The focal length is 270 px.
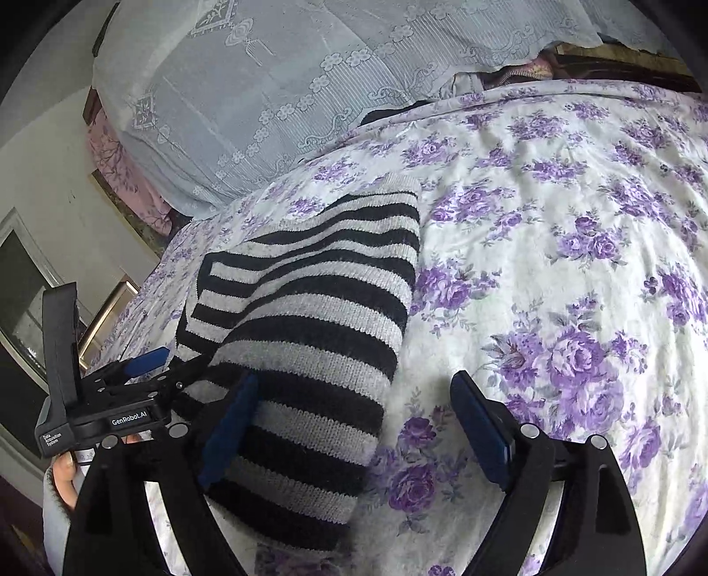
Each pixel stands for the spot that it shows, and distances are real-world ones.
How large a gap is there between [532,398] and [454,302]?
0.073 m

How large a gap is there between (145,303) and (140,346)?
1.054ft

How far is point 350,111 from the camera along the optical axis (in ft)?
1.671

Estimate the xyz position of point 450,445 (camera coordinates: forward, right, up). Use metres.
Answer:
(0.098, 0.040, -0.060)

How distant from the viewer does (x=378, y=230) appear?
178 mm

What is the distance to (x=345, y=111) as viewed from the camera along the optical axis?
51.2cm

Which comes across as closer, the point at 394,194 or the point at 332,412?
the point at 332,412

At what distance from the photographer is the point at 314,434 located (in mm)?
99

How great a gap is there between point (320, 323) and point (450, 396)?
6.9 cm

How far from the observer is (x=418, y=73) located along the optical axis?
394mm

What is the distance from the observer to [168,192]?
851mm

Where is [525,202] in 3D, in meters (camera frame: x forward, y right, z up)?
(0.169, 0.131, 0.076)

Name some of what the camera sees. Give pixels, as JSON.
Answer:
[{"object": "pink flowered cloth", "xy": [128, 177]}]

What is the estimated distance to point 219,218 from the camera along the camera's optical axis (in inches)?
29.25

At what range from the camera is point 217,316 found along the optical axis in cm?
20.6

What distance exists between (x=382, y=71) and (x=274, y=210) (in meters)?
0.390

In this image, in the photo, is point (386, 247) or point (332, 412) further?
point (386, 247)
